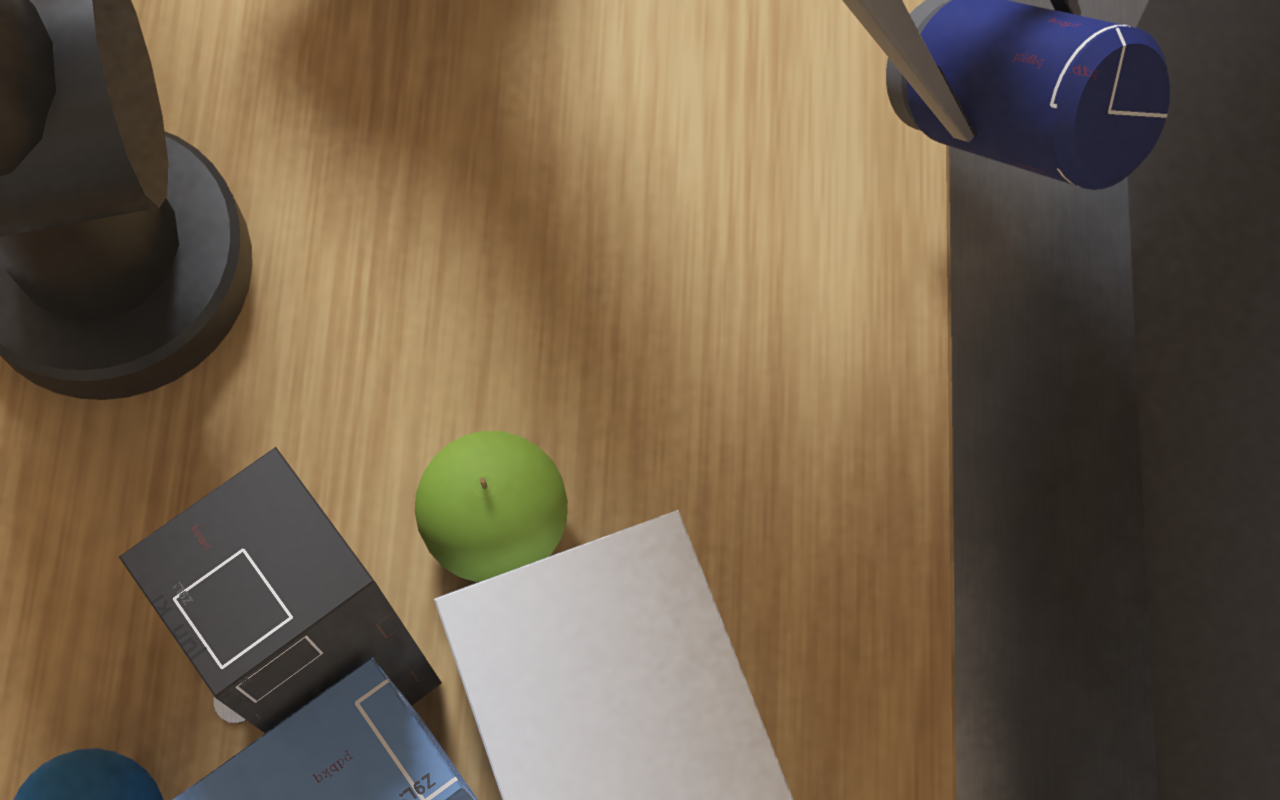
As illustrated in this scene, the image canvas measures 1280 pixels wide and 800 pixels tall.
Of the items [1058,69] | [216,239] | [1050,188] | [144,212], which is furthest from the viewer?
[1050,188]

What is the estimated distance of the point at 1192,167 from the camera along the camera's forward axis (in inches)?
61.59

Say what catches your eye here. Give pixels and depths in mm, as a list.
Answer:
- jar (1042, 88): 738 mm

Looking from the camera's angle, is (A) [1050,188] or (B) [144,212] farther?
(A) [1050,188]

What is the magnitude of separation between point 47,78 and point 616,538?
302 millimetres

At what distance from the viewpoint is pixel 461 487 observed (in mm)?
776

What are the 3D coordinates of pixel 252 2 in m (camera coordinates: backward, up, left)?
(-0.934, 0.213, 0.208)

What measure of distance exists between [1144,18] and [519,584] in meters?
1.234

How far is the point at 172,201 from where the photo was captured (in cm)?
85.6

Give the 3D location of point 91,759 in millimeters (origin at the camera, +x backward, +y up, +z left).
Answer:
(-748, -154, 235)

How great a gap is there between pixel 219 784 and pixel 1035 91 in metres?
0.436

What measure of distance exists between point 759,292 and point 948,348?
0.098m

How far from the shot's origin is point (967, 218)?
1.787 m

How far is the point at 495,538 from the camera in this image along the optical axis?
2.536 ft

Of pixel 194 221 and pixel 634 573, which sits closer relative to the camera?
pixel 634 573

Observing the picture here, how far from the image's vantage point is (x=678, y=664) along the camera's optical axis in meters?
0.750

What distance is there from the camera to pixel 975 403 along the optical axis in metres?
1.720

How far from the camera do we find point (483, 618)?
757mm
